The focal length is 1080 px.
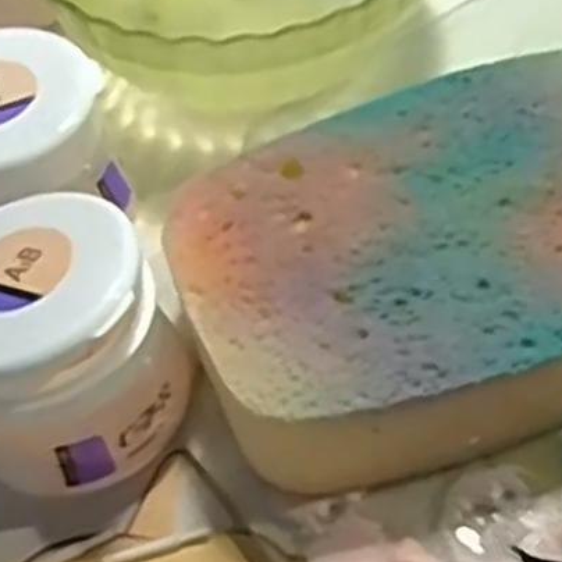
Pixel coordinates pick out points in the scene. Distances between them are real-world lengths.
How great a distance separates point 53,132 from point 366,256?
0.271 feet

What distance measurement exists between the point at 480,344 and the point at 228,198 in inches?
2.83

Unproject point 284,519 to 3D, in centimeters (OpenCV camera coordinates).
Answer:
(0.1, 5.4, 24.6)

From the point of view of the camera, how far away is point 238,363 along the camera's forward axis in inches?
9.08

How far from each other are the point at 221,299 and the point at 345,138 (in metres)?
0.057

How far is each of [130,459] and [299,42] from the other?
0.115m

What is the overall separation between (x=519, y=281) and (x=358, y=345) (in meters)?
0.039

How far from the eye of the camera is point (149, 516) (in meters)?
0.252

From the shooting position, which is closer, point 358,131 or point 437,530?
point 437,530

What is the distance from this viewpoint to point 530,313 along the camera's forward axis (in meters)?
0.232

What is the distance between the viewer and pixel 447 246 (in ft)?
0.808

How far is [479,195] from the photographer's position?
0.837 ft

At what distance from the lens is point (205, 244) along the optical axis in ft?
0.827

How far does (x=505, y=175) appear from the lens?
0.258 m

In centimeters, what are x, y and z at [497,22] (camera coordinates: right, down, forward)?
(6.9, -8.2, 34.1)

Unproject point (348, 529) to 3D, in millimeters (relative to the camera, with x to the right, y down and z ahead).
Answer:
(15, 55, 241)

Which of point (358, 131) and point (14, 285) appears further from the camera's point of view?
point (358, 131)

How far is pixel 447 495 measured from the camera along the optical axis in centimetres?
24.4

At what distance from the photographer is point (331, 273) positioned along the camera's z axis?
0.243 m

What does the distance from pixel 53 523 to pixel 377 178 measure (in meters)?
0.112
